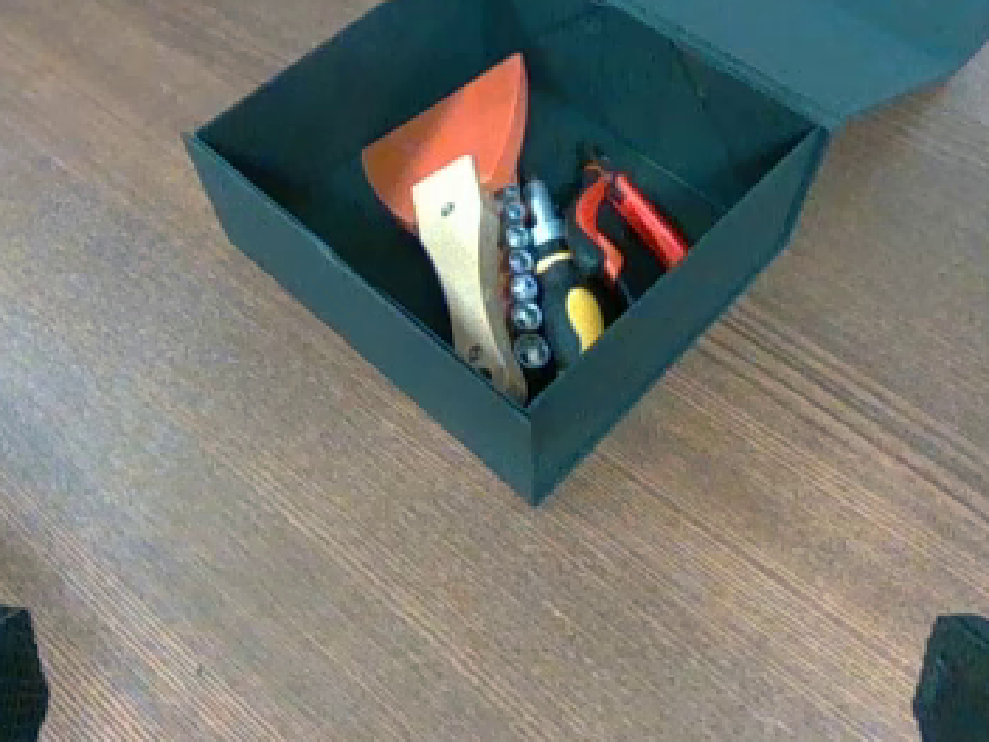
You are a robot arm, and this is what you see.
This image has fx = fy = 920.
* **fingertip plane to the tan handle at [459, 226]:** 12in
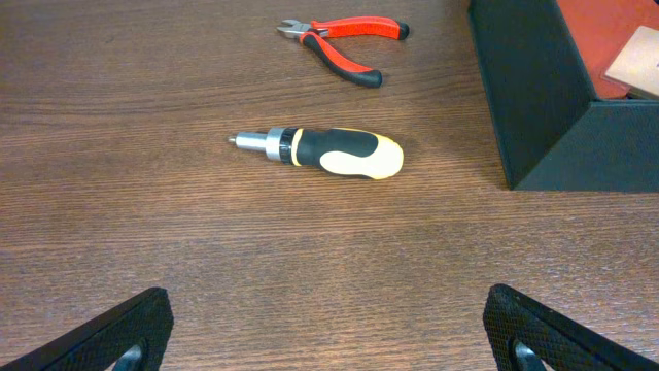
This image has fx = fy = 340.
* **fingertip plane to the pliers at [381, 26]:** 9in
